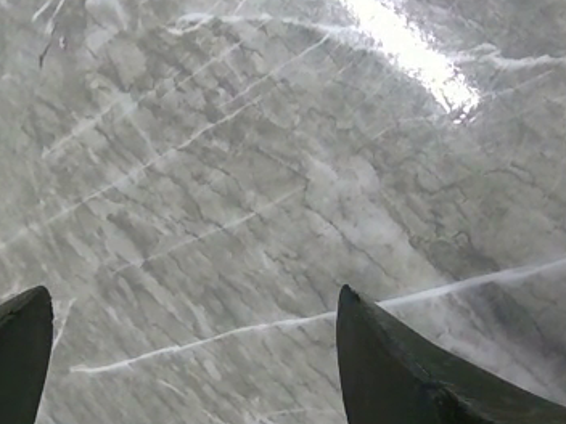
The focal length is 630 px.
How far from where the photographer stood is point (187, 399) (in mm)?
273

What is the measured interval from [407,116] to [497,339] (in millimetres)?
66

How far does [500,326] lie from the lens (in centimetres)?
17.8

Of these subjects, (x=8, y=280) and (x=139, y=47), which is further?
(x=8, y=280)

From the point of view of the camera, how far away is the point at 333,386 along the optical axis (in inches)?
8.66

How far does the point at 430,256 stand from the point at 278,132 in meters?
0.061

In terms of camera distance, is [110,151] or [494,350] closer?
[494,350]

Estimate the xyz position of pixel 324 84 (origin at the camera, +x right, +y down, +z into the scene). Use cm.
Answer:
(1.2, -3.8, 19.1)

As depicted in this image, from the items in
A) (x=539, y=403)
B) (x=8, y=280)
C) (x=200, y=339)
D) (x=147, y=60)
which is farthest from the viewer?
(x=8, y=280)

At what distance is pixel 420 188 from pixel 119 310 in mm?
165

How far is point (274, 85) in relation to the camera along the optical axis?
0.202 meters

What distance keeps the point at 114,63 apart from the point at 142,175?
46 mm

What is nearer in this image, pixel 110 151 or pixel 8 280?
pixel 110 151

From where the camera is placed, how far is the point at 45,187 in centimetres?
29.9

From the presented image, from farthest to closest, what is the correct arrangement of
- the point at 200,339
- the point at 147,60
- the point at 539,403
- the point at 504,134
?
the point at 200,339
the point at 147,60
the point at 504,134
the point at 539,403

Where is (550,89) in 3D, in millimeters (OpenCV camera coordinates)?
(62, -29, 155)

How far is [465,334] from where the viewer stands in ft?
0.606

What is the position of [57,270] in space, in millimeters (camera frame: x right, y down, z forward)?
(-116, 30, 313)

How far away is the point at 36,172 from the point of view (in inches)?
11.86

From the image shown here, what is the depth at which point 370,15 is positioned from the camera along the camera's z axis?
0.177m

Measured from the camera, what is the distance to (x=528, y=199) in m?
0.164

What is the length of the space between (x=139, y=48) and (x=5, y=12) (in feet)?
0.305

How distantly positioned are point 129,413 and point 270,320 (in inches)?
4.77
